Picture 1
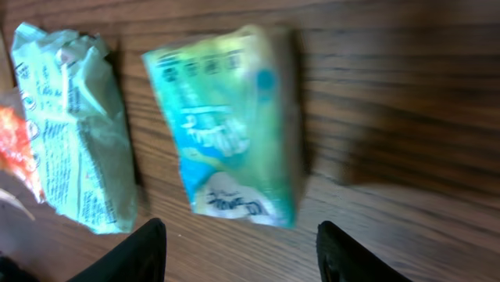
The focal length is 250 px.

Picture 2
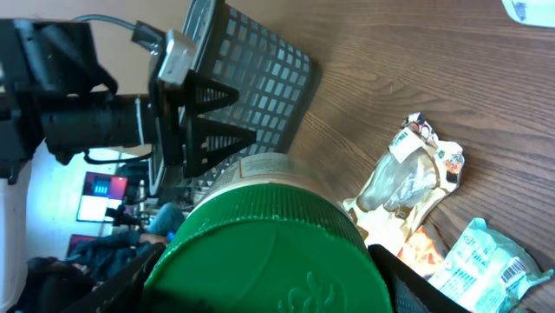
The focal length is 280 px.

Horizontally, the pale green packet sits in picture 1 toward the left.
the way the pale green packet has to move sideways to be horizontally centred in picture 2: left.
